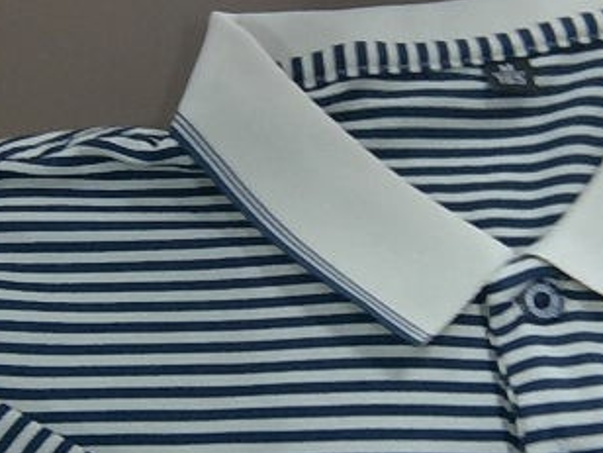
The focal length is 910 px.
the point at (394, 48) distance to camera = 0.283 m
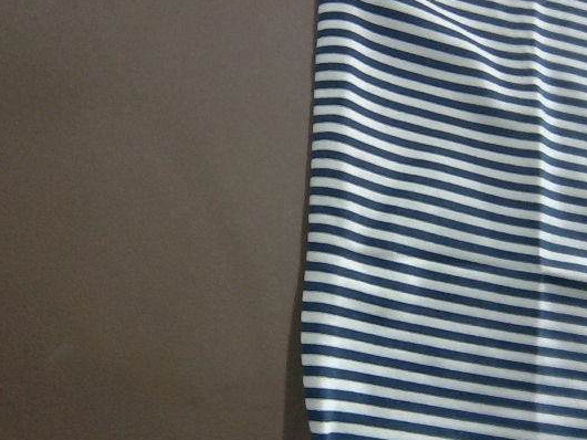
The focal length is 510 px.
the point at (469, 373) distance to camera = 0.175 m
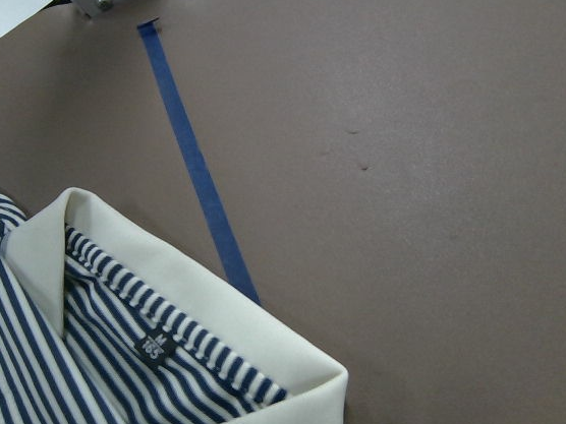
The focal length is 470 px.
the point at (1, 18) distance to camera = 0.525 m
